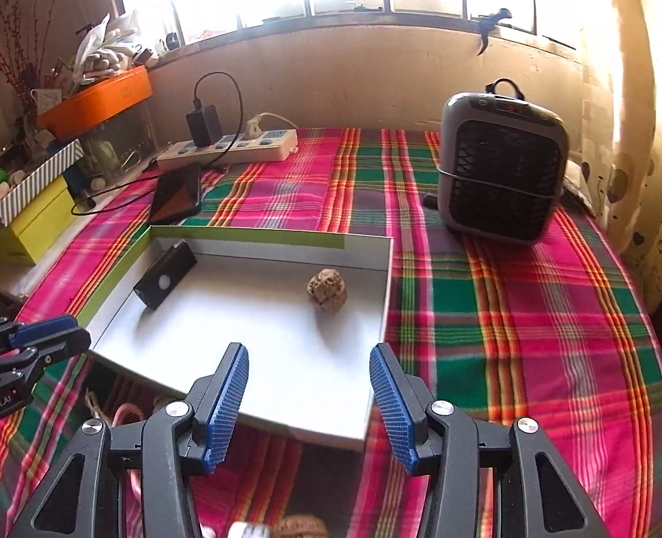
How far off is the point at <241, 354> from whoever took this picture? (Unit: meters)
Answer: 0.106 m.
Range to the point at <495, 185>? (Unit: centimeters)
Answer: 21.8 cm.
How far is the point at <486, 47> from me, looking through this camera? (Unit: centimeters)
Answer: 35.8 cm.
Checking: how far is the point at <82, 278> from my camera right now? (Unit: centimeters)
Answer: 27.9 cm.
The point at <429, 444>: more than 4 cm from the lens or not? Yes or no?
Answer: Yes.
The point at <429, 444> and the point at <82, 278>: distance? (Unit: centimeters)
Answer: 39.6 cm.
